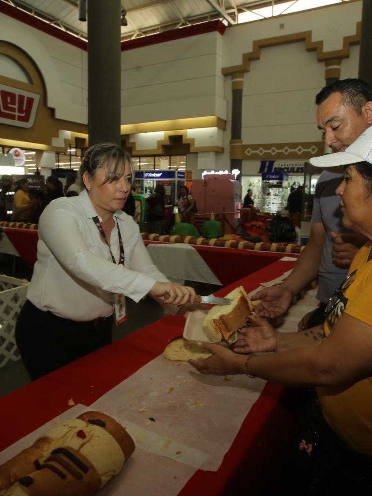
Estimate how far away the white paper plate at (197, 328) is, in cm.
169.7
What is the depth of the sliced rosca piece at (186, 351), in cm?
159.9
